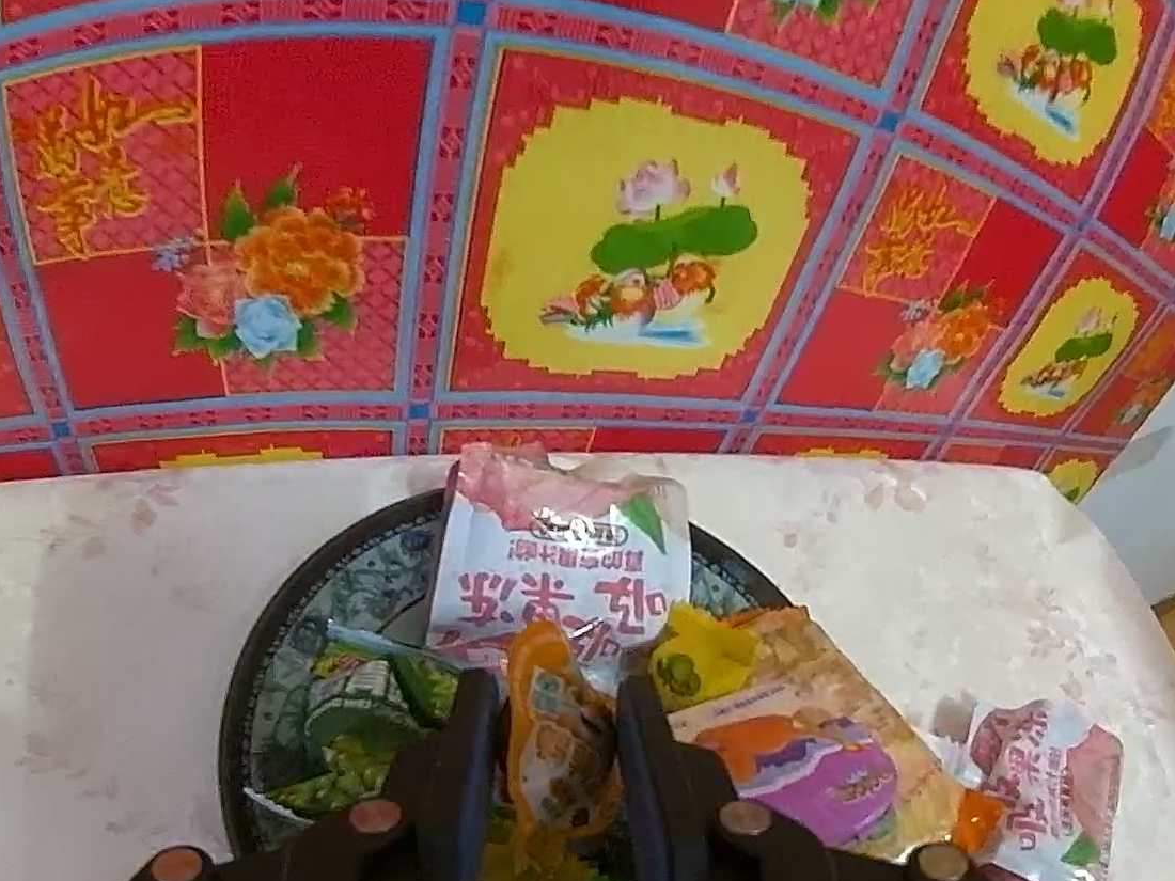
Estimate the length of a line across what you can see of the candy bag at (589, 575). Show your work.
True size ≈ 6.8 cm
Opposite edges: (441, 545), (688, 595)
Size in pixels = √((688 − 441)² + (595 − 545)²) = 252 px
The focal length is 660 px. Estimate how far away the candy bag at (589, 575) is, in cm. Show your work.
Distance = focal length × true size / size in pixels = 660 × 6.8 / 252 = 17.8 cm
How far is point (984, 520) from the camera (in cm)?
28.3
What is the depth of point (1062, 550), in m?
0.283
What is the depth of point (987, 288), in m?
0.248
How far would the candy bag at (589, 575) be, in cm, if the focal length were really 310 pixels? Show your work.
Distance = focal length × true size / size in pixels = 310 × 6.8 / 252 = 8.4 cm
